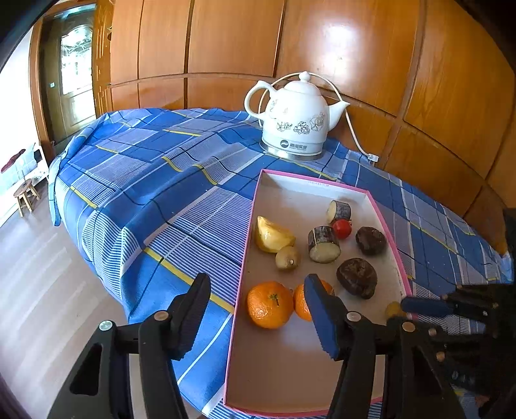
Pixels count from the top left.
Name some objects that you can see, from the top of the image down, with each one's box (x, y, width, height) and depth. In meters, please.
- white electric kettle: [244, 71, 106, 90]; 0.353 m
- cut yam piece: [326, 200, 25, 25]; 0.249 m
- yellow fruit wedge: [254, 216, 42, 37]; 0.208 m
- red cherry tomato: [332, 219, 20, 20]; 0.240 m
- cut yam piece: [308, 226, 33, 37]; 0.201 m
- small brown potato: [275, 246, 25, 24]; 0.193 m
- orange fruit: [294, 280, 40, 41]; 0.152 m
- orange fruit: [247, 281, 46, 48]; 0.146 m

